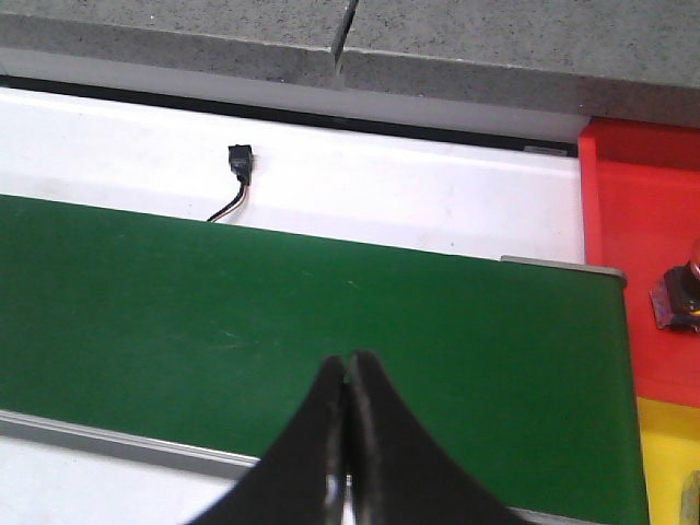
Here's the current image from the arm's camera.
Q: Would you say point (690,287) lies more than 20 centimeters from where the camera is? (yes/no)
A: Yes
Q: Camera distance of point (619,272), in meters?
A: 0.347 meters
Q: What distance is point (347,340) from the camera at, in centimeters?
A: 32.6 centimeters
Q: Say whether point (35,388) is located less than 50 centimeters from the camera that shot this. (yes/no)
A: Yes
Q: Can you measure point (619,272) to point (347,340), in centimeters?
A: 18.0 centimeters
